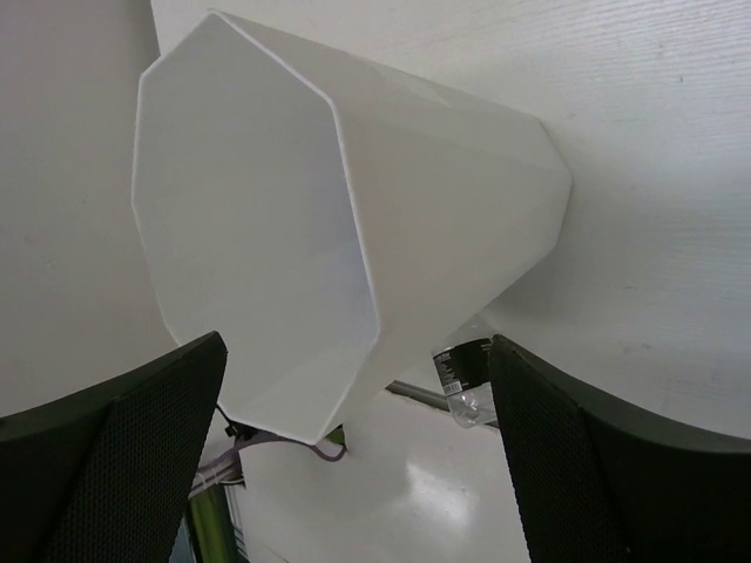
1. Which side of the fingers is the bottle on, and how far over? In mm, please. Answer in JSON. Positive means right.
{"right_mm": 89}
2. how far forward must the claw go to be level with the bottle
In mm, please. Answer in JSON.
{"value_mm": 150}
